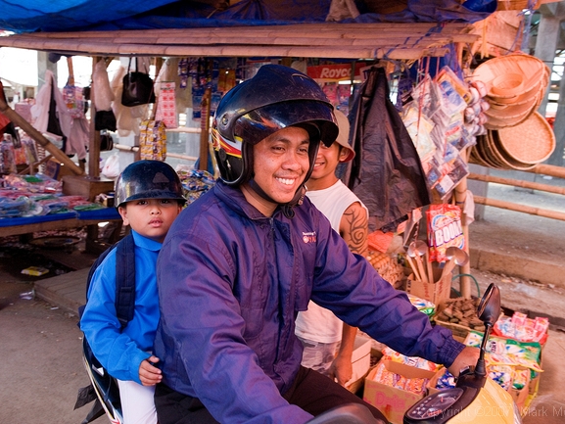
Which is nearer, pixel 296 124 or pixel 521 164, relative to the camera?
pixel 296 124

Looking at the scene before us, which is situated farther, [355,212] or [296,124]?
[355,212]

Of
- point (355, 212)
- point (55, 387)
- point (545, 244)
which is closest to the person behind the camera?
point (355, 212)

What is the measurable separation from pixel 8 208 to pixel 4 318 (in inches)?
45.3

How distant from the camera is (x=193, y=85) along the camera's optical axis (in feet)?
20.0

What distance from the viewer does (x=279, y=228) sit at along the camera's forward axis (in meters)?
1.71

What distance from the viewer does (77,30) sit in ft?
17.9

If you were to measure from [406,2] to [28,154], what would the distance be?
28.5ft

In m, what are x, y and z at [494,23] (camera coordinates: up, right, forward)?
(1.94, 2.18, 5.19)

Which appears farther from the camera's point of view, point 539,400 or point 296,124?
point 539,400

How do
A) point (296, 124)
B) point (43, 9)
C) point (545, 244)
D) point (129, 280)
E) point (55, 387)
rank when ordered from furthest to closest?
1. point (545, 244)
2. point (43, 9)
3. point (55, 387)
4. point (129, 280)
5. point (296, 124)

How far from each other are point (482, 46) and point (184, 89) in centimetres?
349

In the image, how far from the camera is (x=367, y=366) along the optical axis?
3763mm

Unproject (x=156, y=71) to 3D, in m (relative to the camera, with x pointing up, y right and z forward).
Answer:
(1.83, -1.65, 6.61)

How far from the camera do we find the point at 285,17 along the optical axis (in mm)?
4906

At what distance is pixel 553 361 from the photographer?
4.59 meters

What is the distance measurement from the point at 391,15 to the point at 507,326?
2773 mm

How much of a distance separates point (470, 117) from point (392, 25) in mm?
958

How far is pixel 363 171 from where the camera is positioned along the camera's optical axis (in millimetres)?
3519

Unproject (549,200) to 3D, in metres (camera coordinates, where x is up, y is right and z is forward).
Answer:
(0.28, 6.27, 11.86)

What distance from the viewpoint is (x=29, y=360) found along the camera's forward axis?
4236 mm

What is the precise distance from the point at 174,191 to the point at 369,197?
5.21 ft

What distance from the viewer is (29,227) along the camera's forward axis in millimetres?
5327
